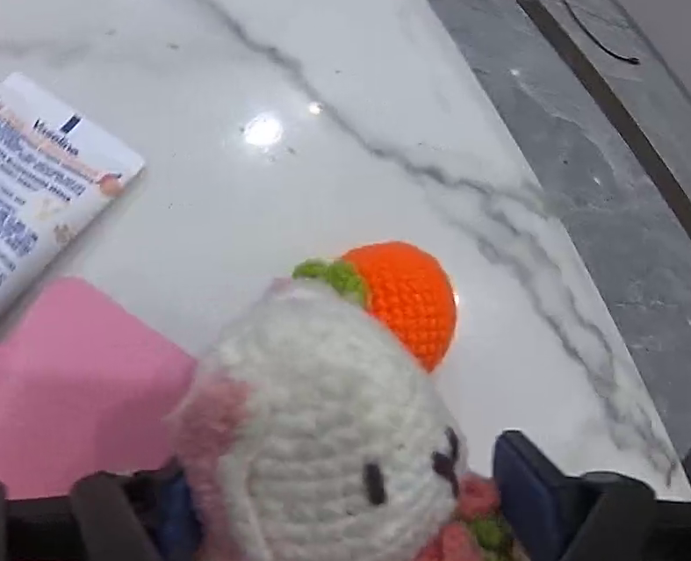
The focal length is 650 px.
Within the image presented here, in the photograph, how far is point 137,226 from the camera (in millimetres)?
203

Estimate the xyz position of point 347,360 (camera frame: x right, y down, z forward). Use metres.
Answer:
(0.000, 0.014, 0.116)

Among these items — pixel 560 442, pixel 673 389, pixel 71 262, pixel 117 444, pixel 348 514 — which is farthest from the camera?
pixel 673 389

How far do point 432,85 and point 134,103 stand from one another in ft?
0.40

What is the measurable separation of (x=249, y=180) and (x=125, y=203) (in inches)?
1.70

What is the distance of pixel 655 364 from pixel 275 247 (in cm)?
71.0

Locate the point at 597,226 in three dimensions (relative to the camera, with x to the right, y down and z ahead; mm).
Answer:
(327, -70, 815)

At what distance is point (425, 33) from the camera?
275mm

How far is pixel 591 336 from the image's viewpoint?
0.25m

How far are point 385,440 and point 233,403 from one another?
2.7 cm

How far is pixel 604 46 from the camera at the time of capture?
0.96 m

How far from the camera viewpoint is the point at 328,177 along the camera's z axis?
233 millimetres

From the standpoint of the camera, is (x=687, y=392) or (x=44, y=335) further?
(x=687, y=392)

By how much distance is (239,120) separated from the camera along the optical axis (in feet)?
0.75

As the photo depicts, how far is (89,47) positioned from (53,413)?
0.14m

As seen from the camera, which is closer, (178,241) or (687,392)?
(178,241)

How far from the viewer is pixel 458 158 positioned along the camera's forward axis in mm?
257

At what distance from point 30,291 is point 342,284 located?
9.5cm

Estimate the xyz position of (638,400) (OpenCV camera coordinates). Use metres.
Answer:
(0.123, 0.051, 0.256)

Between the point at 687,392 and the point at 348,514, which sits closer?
the point at 348,514

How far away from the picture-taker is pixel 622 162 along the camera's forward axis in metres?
0.88

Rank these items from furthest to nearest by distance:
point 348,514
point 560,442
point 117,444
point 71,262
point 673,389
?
point 673,389 > point 560,442 > point 71,262 > point 117,444 > point 348,514

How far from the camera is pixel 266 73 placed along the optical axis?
0.24 metres
